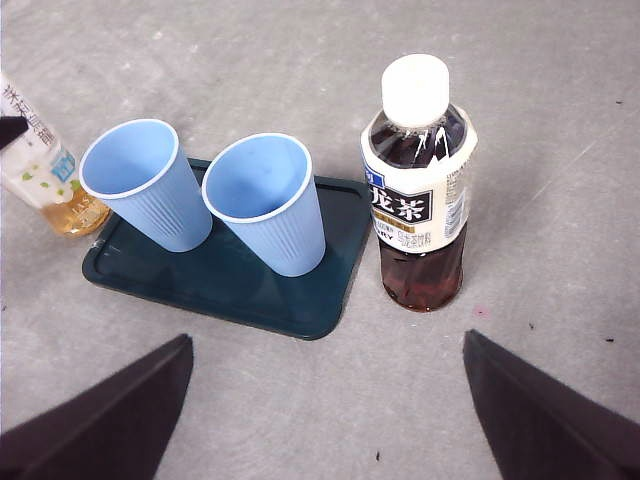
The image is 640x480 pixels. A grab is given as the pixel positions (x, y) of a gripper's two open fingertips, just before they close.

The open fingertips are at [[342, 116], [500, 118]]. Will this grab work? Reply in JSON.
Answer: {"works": true}

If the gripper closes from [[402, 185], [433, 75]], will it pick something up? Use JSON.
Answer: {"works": true}

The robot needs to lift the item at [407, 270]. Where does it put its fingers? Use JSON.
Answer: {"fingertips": [[335, 138], [502, 113]]}

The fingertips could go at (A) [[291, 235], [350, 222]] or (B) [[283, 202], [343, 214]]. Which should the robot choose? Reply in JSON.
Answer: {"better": "B", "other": "finger_hits_object"}

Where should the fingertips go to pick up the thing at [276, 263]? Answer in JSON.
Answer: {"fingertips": [[238, 249], [325, 173]]}

